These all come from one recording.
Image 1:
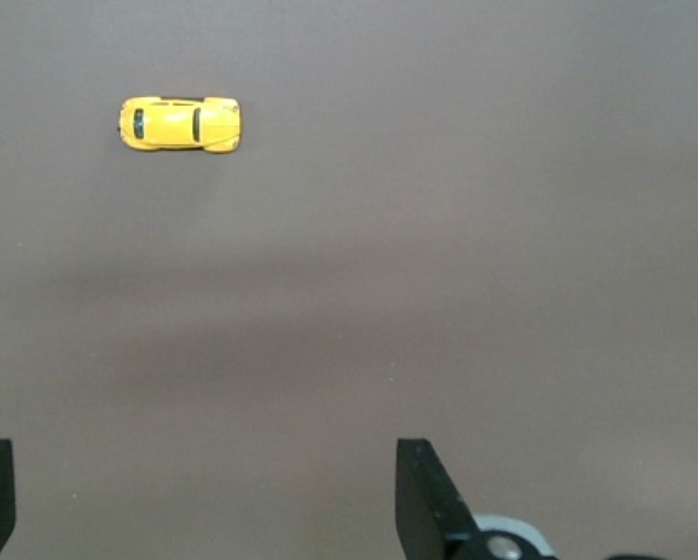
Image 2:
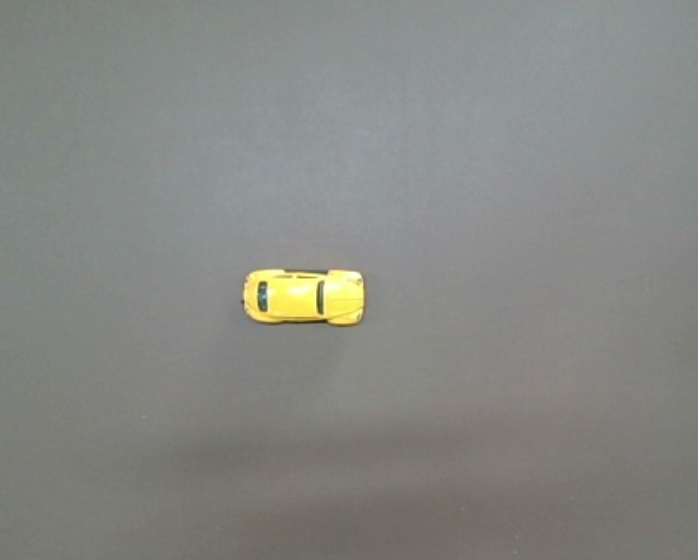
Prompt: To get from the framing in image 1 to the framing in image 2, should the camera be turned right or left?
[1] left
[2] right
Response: [1]

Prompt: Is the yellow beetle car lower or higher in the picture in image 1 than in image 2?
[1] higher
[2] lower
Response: [1]

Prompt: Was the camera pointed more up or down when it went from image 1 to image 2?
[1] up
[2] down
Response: [1]

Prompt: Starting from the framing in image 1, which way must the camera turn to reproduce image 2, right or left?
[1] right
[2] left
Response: [2]

